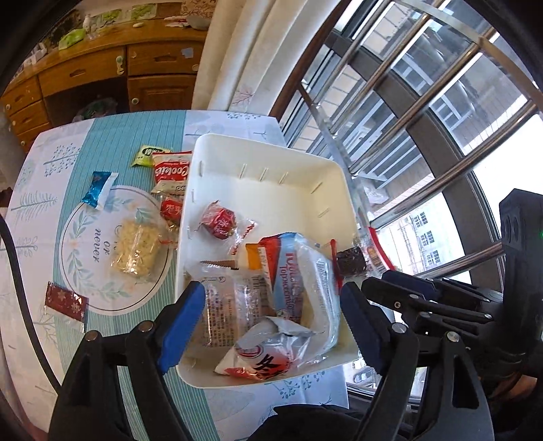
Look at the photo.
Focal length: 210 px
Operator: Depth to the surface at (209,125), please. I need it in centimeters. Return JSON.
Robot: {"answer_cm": 39.4}
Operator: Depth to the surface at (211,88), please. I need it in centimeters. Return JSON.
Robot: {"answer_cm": 36.9}
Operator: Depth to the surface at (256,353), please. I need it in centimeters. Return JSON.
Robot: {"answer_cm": 15.7}
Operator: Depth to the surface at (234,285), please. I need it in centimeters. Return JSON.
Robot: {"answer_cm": 23.5}
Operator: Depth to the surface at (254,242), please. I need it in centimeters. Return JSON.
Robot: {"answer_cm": 32.8}
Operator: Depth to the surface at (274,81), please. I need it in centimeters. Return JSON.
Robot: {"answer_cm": 35.5}
